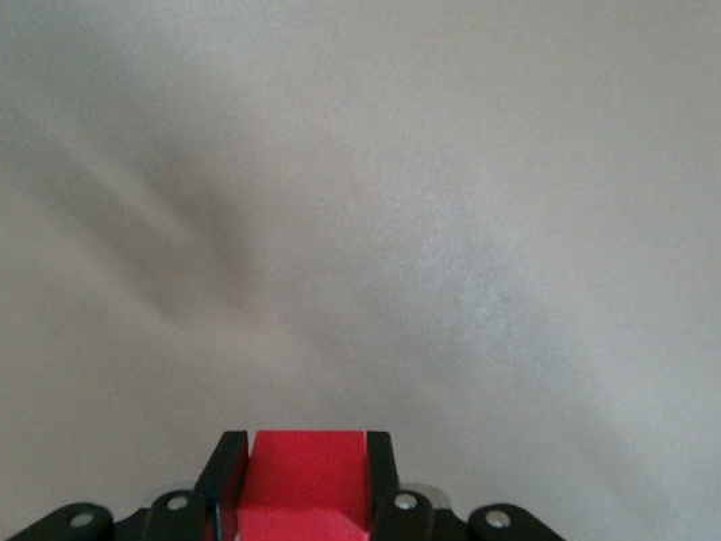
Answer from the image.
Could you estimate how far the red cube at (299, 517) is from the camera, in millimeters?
134 mm
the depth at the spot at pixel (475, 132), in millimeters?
237 mm
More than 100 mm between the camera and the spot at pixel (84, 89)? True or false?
true
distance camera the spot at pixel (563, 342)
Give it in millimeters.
284 mm
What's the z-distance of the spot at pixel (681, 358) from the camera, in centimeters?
30.0 cm
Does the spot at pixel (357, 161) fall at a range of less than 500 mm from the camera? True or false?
true
